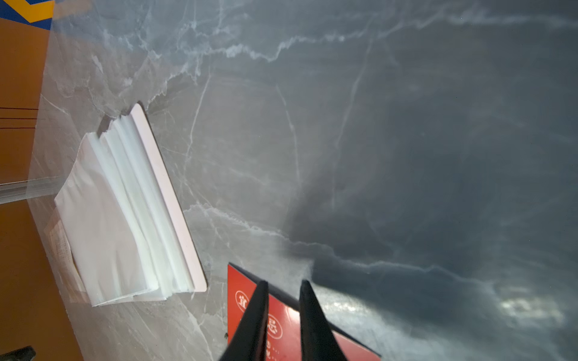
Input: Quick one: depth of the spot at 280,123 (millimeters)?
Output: 95 mm
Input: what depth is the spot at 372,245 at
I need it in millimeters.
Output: 83 mm
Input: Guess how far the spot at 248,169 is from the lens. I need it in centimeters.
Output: 11 cm
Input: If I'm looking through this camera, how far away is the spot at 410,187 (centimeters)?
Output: 7 cm
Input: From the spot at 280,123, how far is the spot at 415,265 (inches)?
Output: 3 in
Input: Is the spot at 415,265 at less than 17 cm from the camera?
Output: Yes
